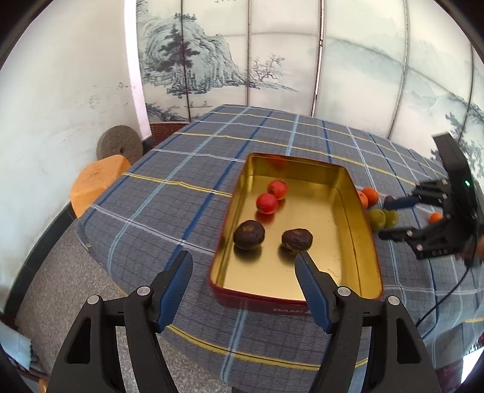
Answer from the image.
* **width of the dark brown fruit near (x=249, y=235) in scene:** 3.3 centimeters
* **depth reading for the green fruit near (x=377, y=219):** 22.9 centimeters
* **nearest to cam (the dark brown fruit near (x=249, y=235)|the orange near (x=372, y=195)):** The dark brown fruit
